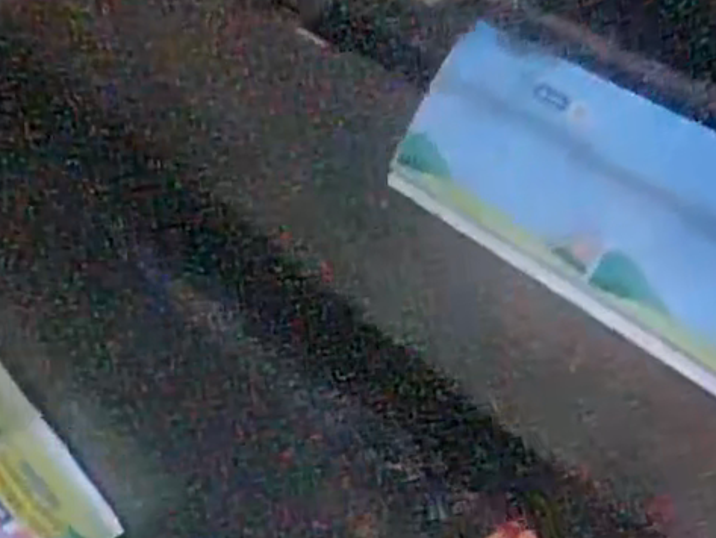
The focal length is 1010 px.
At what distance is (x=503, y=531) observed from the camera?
2.246 feet

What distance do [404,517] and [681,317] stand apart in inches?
10.47

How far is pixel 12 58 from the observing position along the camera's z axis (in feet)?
2.82

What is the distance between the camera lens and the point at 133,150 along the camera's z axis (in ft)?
2.70

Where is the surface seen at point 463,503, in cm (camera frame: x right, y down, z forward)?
(7.3, 16.2, 69.6)

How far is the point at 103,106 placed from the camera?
82.8 cm

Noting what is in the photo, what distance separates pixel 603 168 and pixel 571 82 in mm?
55

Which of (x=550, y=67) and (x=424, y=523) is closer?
(x=550, y=67)

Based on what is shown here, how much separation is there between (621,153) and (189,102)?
361mm

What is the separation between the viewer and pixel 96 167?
2.783ft

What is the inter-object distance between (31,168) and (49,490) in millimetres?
282

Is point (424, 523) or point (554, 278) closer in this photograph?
point (554, 278)

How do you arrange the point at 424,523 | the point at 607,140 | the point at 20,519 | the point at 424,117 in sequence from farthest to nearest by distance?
the point at 20,519, the point at 424,523, the point at 424,117, the point at 607,140

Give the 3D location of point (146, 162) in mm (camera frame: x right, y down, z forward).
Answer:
(-171, -85, 821)

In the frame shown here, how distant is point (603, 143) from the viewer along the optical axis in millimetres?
571

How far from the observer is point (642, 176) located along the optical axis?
0.56 m

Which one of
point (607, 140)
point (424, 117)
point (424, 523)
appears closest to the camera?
point (607, 140)

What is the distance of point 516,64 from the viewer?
60.3 cm

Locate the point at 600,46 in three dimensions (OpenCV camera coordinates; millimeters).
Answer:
(138, -126, 577)

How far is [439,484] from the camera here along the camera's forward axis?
2.314ft

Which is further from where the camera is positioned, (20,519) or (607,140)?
(20,519)

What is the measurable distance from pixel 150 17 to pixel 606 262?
1.334ft

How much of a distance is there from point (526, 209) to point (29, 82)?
475 mm
